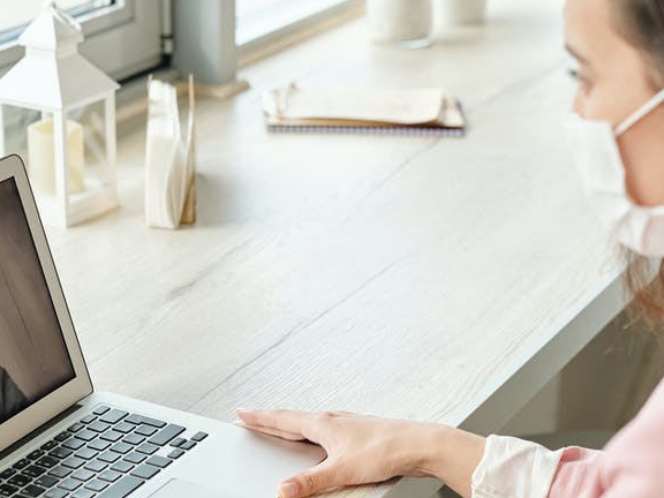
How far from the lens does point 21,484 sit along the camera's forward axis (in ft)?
3.52

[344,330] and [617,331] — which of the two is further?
[617,331]

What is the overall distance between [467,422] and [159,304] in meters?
0.36

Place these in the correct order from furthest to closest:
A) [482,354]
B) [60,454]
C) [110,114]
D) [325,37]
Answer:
1. [325,37]
2. [110,114]
3. [482,354]
4. [60,454]

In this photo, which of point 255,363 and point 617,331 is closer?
point 255,363

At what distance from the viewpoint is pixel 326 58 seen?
88.9 inches

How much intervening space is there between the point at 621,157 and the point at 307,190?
2.74 ft

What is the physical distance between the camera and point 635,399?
2360 millimetres

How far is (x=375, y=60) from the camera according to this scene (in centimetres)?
224

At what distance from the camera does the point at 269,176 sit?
1.77 metres

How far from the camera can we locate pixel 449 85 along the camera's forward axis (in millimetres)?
2143

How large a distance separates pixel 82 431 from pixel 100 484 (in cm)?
8

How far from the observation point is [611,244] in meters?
1.56

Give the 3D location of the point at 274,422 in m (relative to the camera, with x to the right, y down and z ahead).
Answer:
(-0.05, 0.14, 1.16)

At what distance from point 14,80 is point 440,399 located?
2.09ft

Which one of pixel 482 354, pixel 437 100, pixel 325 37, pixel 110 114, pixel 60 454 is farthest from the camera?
pixel 325 37

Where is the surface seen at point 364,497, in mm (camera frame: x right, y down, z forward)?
(25, 191, 1101)

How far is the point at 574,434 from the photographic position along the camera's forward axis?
1643mm

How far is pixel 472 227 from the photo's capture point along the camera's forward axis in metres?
1.63

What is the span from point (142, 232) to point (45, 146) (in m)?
0.15

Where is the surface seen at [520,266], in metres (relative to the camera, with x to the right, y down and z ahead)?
(0.20, 0.02, 1.53)

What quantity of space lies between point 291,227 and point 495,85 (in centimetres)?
65

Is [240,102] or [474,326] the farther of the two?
[240,102]
